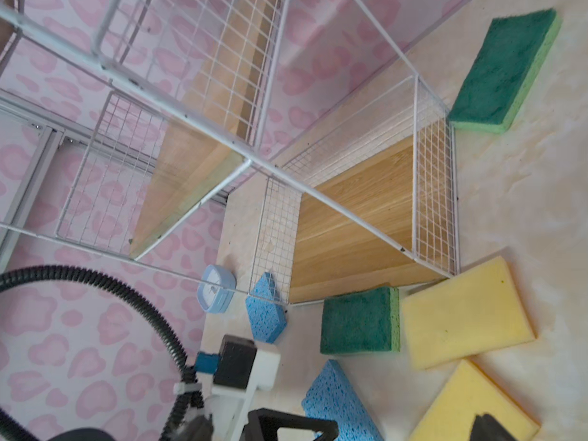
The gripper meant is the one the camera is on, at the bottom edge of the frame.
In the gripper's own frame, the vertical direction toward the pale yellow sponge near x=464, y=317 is down.
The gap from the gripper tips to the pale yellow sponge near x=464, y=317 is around 23.7 centimeters.
